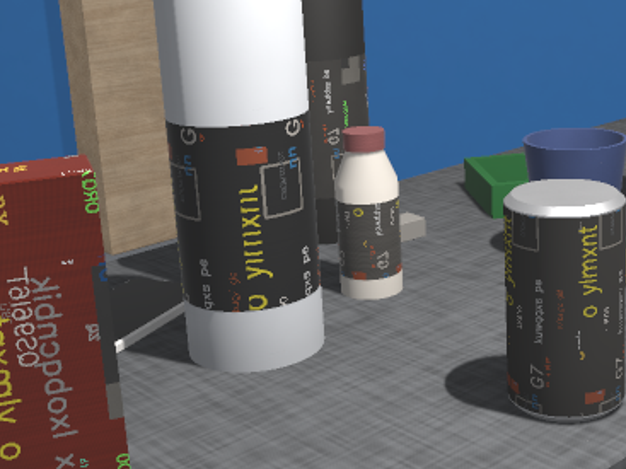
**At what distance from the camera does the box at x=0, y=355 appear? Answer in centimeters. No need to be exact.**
About 49 cm

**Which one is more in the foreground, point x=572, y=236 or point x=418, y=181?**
Point x=572, y=236

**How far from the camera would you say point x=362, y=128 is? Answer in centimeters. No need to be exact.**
About 78 cm

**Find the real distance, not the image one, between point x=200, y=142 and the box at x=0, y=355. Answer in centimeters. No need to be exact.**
About 20 cm

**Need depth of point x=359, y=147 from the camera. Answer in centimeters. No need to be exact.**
About 76 cm

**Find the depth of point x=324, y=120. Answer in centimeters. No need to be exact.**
About 89 cm

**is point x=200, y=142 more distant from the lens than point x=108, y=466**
Yes

